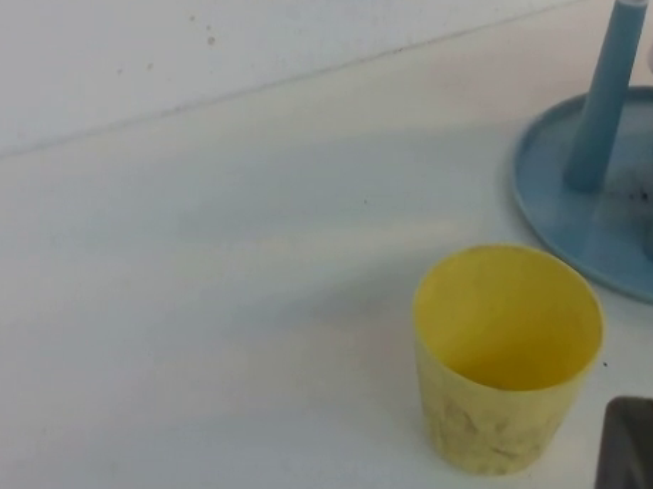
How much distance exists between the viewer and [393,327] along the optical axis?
1.570ft

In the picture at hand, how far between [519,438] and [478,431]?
0.02m

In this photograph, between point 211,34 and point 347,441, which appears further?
point 211,34

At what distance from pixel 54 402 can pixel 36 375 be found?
0.073 feet

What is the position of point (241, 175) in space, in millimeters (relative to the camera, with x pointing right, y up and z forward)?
(-57, 46, 576)

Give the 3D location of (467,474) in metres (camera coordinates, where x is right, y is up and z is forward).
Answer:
(0.067, -0.110, 0.412)

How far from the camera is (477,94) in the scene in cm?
62.7

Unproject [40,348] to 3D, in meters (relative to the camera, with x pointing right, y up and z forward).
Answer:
(-0.159, -0.058, 0.480)

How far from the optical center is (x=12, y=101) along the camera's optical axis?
57.1 centimetres

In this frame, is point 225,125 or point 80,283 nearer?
point 80,283

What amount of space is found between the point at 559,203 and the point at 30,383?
1.079 feet

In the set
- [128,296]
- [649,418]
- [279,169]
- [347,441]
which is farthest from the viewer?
[279,169]

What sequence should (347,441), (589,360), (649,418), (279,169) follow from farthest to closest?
(279,169) → (347,441) → (589,360) → (649,418)

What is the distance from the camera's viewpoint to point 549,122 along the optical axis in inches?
23.37

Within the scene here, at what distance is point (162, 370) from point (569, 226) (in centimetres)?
25.6

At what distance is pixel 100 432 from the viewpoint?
0.44 meters

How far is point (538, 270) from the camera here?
0.40 metres

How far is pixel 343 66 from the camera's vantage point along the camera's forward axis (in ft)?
2.16

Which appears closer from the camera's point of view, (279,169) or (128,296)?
(128,296)

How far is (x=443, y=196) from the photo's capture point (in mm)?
552

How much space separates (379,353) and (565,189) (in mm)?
175

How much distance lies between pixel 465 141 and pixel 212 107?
18.6 centimetres

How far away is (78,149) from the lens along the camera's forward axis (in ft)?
1.98
